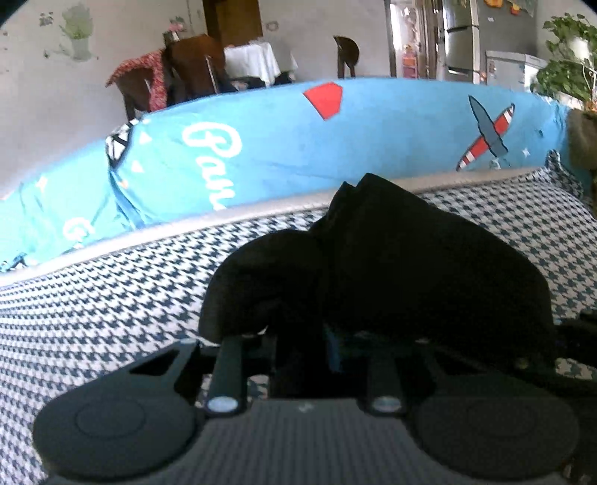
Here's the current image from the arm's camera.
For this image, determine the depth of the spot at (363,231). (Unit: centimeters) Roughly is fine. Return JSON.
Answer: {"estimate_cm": 18}
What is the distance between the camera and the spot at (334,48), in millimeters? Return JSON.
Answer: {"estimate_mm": 2961}
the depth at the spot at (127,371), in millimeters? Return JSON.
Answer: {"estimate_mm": 68}
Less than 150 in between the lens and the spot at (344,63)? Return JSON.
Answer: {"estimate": true}
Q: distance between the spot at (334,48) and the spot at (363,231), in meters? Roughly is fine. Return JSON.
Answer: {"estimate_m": 3.97}
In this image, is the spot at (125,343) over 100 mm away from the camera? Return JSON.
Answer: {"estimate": true}
